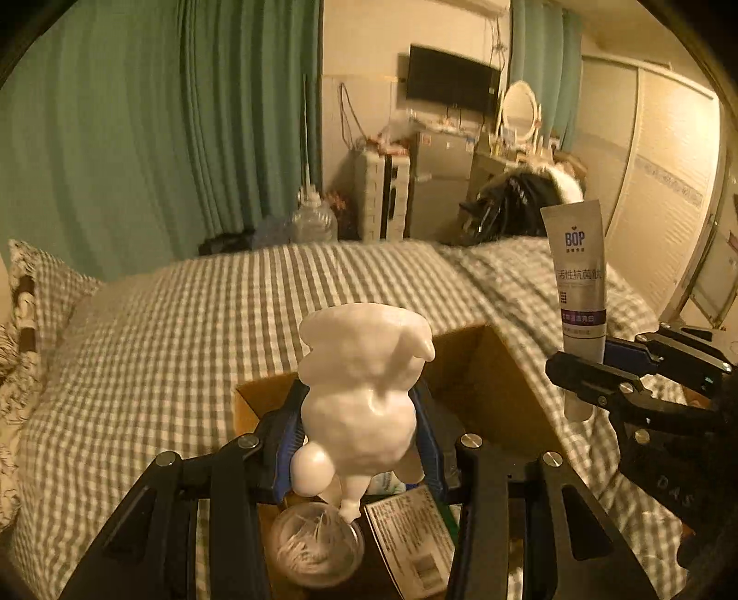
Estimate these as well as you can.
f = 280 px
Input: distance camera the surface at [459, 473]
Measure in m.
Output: 0.068 meters
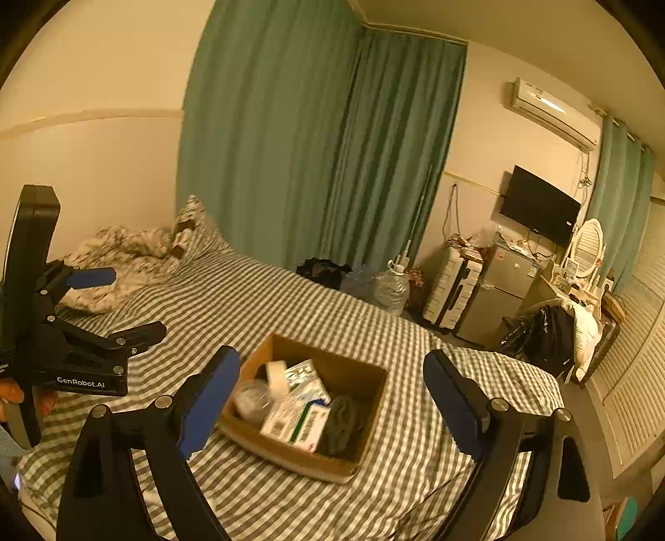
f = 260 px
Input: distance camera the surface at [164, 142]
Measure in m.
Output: 0.655 meters
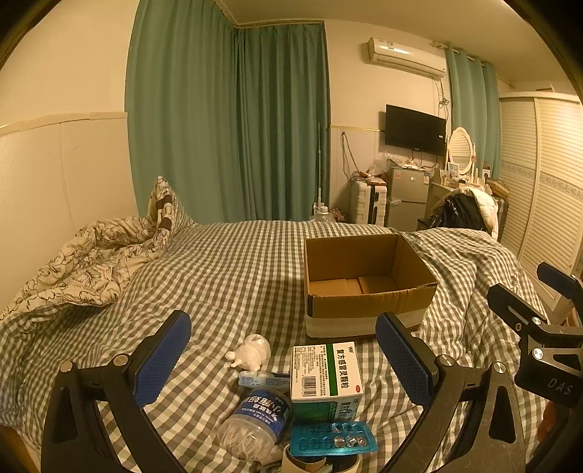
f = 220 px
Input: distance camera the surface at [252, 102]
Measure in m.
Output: 1.962 meters
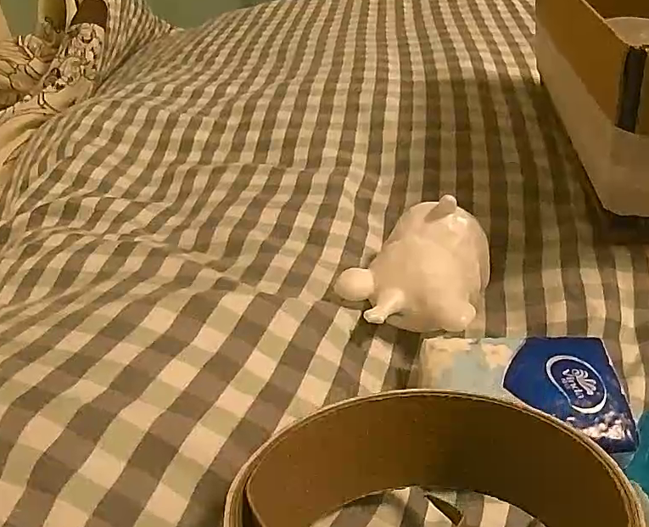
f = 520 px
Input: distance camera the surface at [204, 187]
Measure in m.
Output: 0.308 meters
